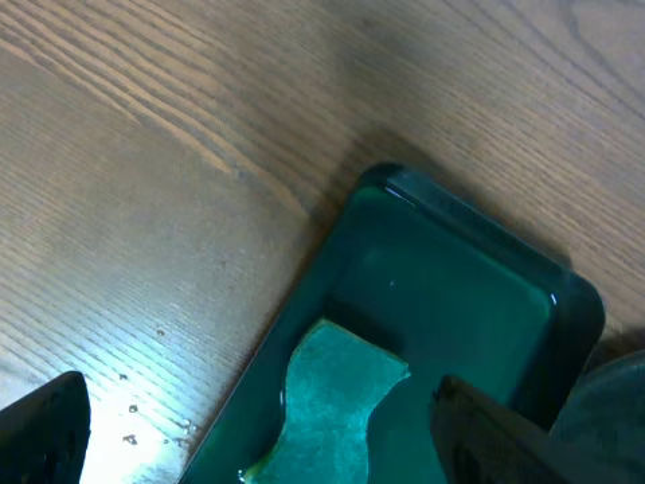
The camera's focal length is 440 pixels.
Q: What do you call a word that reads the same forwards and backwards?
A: A palindrome
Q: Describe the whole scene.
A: A dark green tray with rounded corners rests on a brown wooden surface, holding a lighter green piece with curved sides. Two dark gripper fingers reach in from the bottom edge, and part of another dark object shows at the right. Bright light reflects off the wood at the lower left, where a few droplets can be seen.
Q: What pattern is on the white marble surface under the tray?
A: It isn't marble; it's brown wood with visible grain.
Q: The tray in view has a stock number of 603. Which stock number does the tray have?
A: 603
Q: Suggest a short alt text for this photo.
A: A wavy-edged green object sits in a dark green tray on a wooden surface, with dark gripper fingers at the bottom.
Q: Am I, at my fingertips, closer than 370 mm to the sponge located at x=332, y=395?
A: yes
